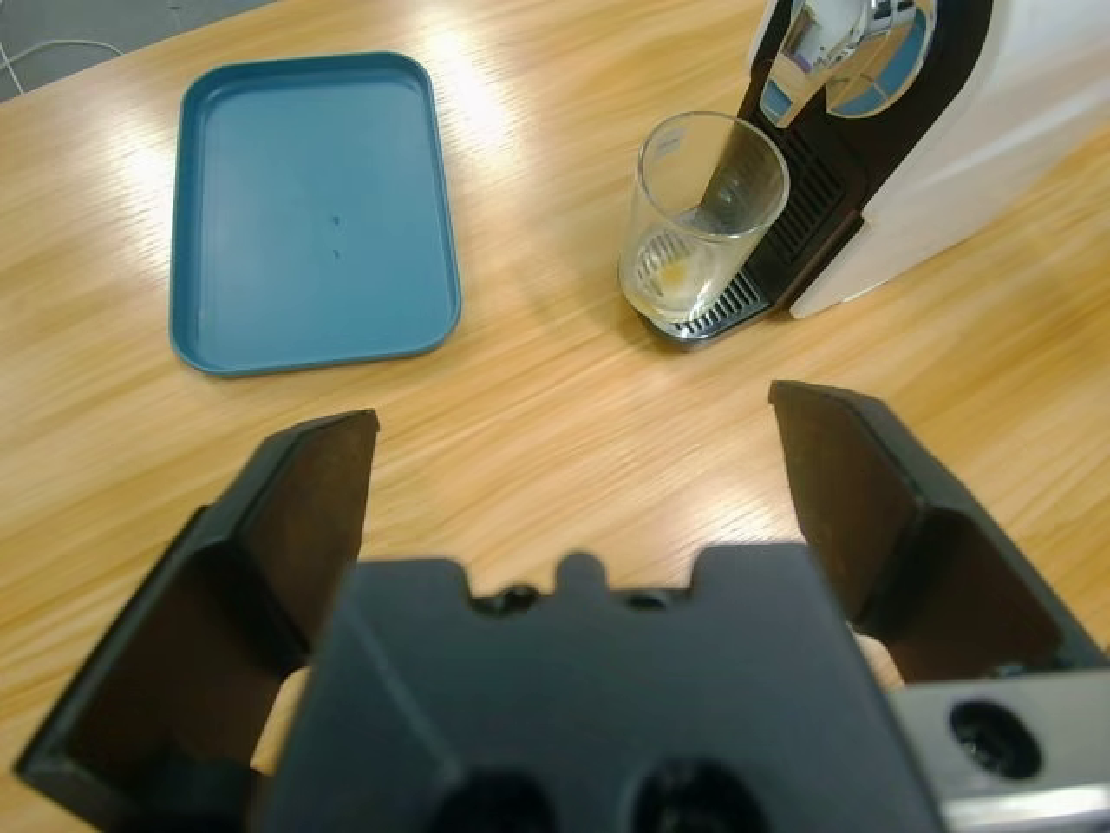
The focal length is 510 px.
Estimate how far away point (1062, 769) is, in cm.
4.3
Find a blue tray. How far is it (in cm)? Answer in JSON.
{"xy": [311, 209], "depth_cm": 33.6}
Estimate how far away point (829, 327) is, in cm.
34.1
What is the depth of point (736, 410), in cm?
32.1
